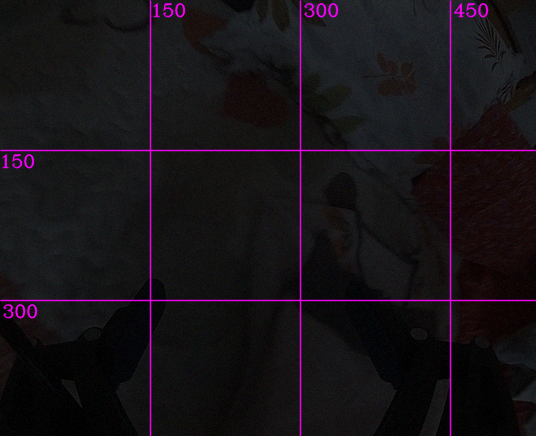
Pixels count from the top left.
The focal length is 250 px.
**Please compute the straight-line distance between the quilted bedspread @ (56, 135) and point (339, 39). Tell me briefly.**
Roughly 0.311 meters.

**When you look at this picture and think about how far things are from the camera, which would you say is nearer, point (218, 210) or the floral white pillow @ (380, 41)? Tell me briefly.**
I'd say point (218, 210).

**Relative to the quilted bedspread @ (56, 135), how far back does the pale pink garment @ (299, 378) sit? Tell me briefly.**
Around 0.045 meters deeper.

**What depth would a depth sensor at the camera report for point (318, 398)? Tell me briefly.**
It's roughly 0.160 meters from the lens.

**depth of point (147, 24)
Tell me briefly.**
Its depth is about 0.180 meters.

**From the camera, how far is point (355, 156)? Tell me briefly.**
0.341 meters or so.

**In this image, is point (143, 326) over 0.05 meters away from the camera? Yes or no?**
yes

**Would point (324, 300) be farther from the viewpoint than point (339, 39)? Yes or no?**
no

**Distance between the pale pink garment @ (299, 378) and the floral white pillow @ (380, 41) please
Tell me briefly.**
0.379 meters

